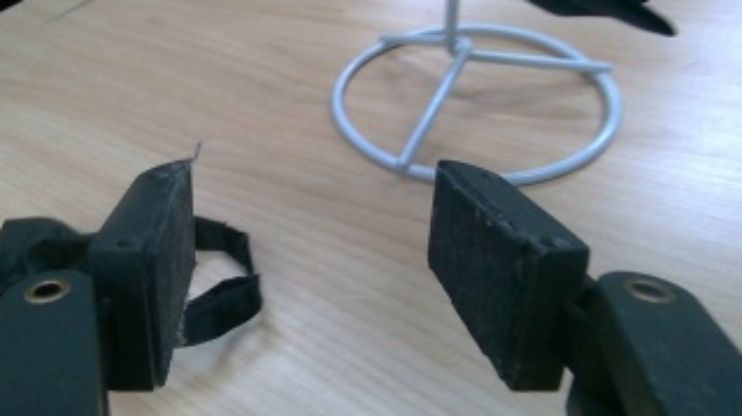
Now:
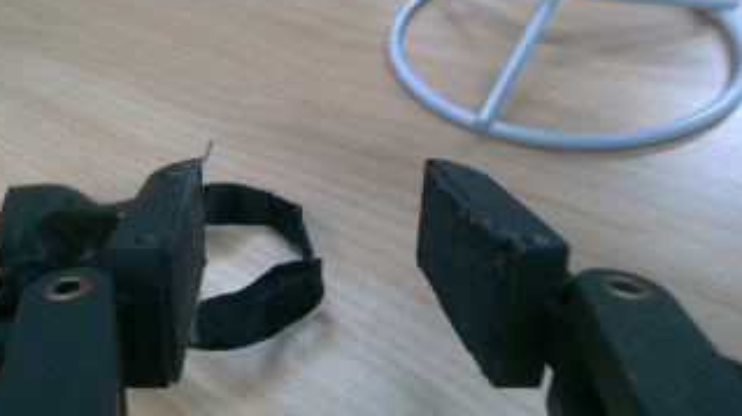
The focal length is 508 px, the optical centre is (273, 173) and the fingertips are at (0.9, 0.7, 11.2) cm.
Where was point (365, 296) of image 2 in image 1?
[298, 307]
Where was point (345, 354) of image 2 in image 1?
[279, 353]
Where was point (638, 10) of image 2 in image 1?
[537, 72]
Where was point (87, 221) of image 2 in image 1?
[70, 249]
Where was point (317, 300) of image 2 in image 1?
[256, 309]
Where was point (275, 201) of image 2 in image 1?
[228, 230]
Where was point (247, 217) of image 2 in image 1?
[206, 244]
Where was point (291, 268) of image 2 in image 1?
[235, 282]
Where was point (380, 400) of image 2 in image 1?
[305, 389]
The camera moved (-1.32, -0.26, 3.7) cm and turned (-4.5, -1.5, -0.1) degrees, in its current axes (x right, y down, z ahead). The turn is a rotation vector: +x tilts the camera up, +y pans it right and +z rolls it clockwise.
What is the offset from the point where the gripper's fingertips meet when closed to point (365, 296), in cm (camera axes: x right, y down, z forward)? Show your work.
In image 1: (298, 307)
Lens distortion: small
With the camera's turn undone = (298, 307) rotated by (4.5, 1.5, 0.1) degrees = (311, 265)
Shift in x = 311 − 365 = -54 px
Pixels from centre = 311 − 273 = 38 px
Depth = (focal length × move right − pixels from centre × move ahead) / shift = (508 × (-1.32) − 38 × 3.7) / (-54) = (-670.56 − 140.6) / (-54) = -811.16 / (-54) = 15.0 cm
Right of the camera = (x − centre x) × depth / focal length = (365 − 273) × 15.0 / 508 = 2.7 cm
Down from the camera = (y − centre y) × depth / focal length = (296 − 173) × 15.0 / 508 = 3.6 cm
Offset = (right, down, depth) − fingertips = (2.7, 3.6, 15.0) − (0.9, 0.7, 11.2) = (1.8, 2.9, 3.8) cm
Between the fingers? no
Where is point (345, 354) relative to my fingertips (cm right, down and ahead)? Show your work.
In image 1: (279, 353)
Lens distortion: small
With the camera's turn undone = (279, 353) rotated by (4.5, 1.5, 0.1) degrees = (292, 309)
Shift in x = 292 − 345 = -53 px
Pixels from centre = 292 − 273 = 19 px
Depth = (focal length × move right − pixels from centre × move ahead) / shift = (508 × (-1.32) − 19 × 3.7) / (-53) = (-670.56 − 70.3) / (-53) = -740.86 / (-53) = 14.0 cm
Right of the camera = (x − centre x) × depth / focal length = (345 − 273) × 14.0 / 508 = 2.0 cm
Down from the camera = (y − centre y) × depth / focal length = (354 − 173) × 14.0 / 508 = 5.0 cm
Offset = (right, down, depth) − fingertips = (2.0, 5.0, 14.0) − (0.9, 0.7, 11.2) = (1.1, 4.3, 2.8) cm
Between the fingers? no
